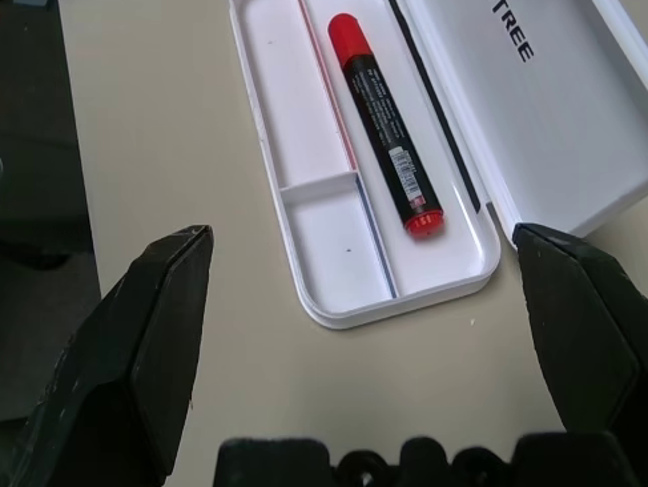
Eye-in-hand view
Could you check if the red marker at (385, 121) is closer to the camera than 300 mm? (Y/N) Answer: Y.
Estimate the real-world distance between the spot at (284, 169) and the red marker at (385, 121). I need it in millimetres. Answer: 52 mm.
In this picture, how far from the camera is the spot at (59, 250)? I need it in millimetres. Answer: 502 mm.
